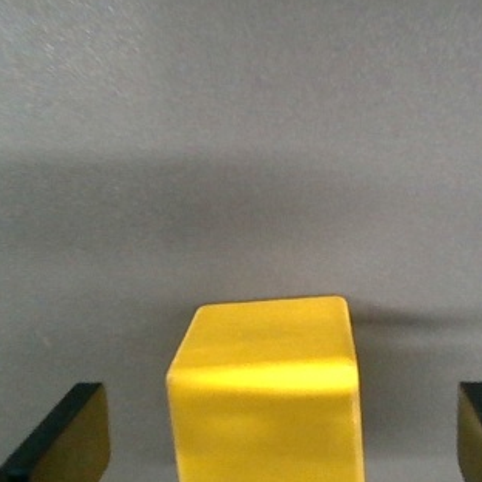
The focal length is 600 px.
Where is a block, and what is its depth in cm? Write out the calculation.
Pixel: (263, 374)
Endpoints: (171, 423), (359, 409)
Size in pixels = sqrt((359 - 171)^2 + (423 - 409)^2) = 189 px
Real size ≈ 4.9 cm
Distance from the camera = focal length * real size / size in pixels = 600 * 4.9 / 189 = 15.6 cm
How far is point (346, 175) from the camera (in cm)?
19.5
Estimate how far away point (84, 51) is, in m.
0.186
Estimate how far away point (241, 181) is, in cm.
19.5
